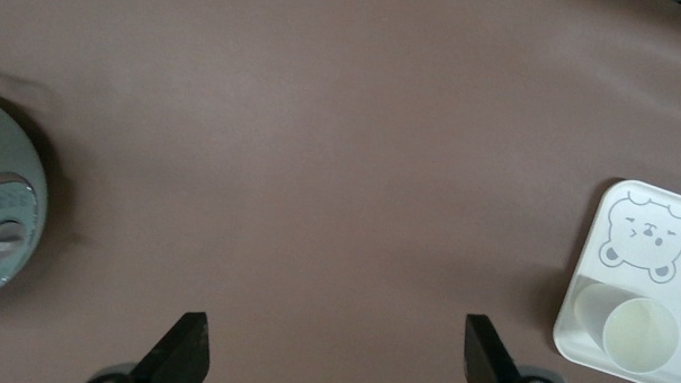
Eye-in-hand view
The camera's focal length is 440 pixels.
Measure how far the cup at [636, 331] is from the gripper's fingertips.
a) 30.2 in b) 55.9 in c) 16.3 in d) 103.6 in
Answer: c
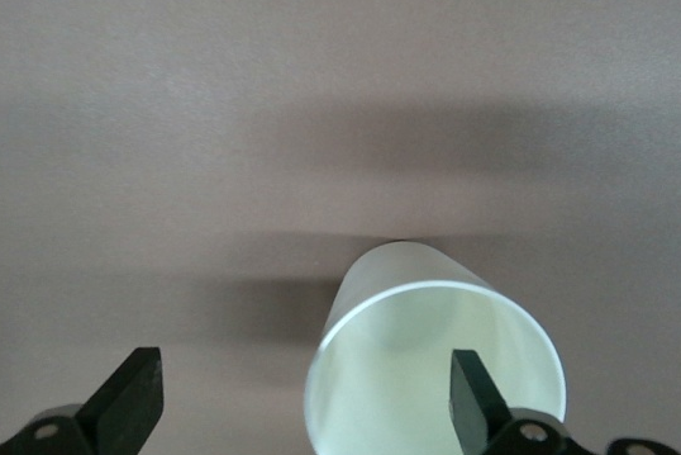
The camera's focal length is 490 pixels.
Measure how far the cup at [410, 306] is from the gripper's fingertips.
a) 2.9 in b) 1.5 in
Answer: a
